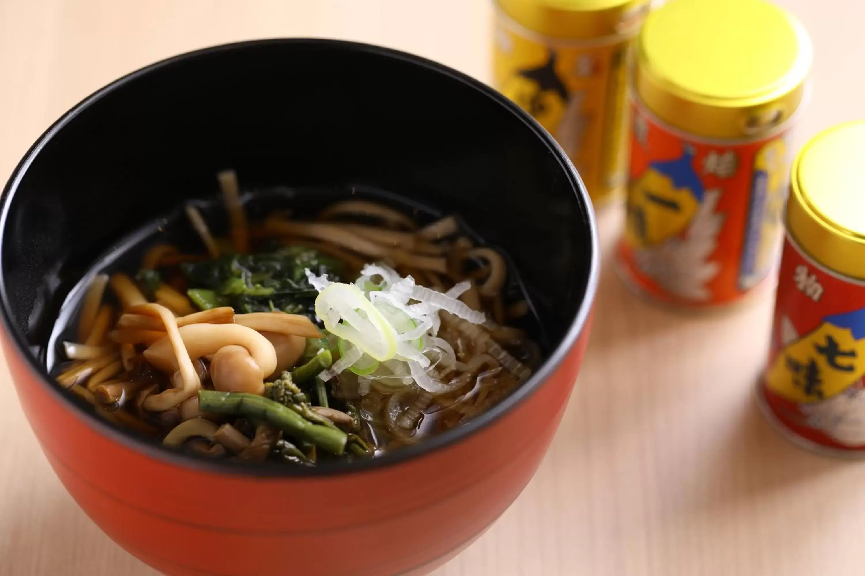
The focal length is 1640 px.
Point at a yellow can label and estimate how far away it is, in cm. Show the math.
Pixel: (571, 98)
Endpoints: (500, 15), (624, 182)
Size in the image = sqrt((624 - 500)**2 + (182 - 15)**2) = 208 px
Actual size ~ 5.6 cm
Depth = focal length * actual size / size in the image = 1640 * 5.6 / 208 = 44.2 cm
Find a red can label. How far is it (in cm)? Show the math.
Pixel: (701, 213)
Endpoints: (693, 305), (708, 141)
Size in the image = sqrt((708 - 693)**2 + (305 - 141)**2) = 165 px
Actual size ~ 4.2 cm
Depth = focal length * actual size / size in the image = 1640 * 4.2 / 165 = 41.7 cm
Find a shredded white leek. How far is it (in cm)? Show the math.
Pixel: (391, 325)
Endpoints: (317, 300), (455, 354)
Size in the image = sqrt((455 - 317)**2 + (354 - 300)**2) = 148 px
Actual size ~ 3.2 cm
Depth = focal length * actual size / size in the image = 1640 * 3.2 / 148 = 35.5 cm
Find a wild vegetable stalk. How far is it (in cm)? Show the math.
Pixel: (272, 416)
Endpoints: (198, 392), (345, 442)
Size in the image = sqrt((345 - 198)**2 + (442 - 392)**2) = 155 px
Actual size ~ 3.2 cm
Depth = focal length * actual size / size in the image = 1640 * 3.2 / 155 = 33.9 cm
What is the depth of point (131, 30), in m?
0.48
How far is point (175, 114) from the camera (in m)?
0.39
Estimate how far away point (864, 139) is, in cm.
38.8
